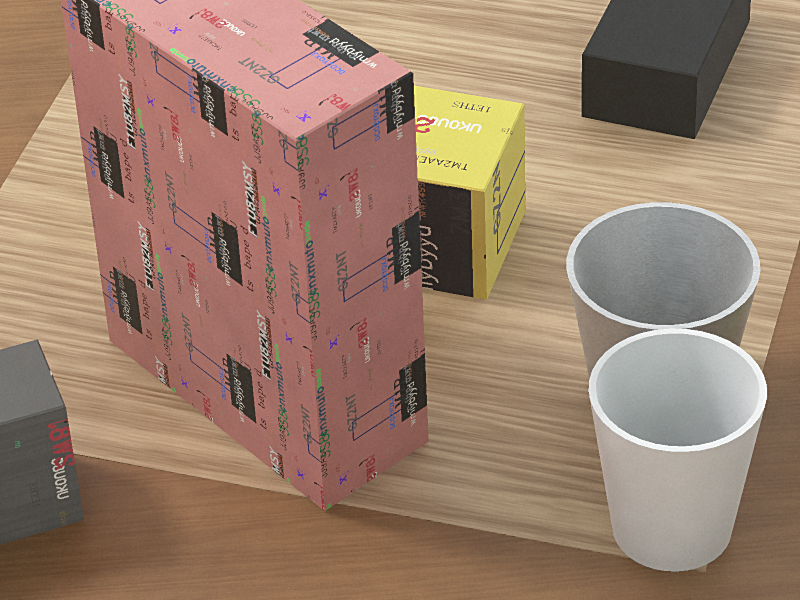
The spot at (364, 47) sits 1.14 m from the camera.
From where the picture was taken, the cup at (675, 407) is about 1.22 m away.
The box at (259, 225) has a depth from the camera of 1.16 m.
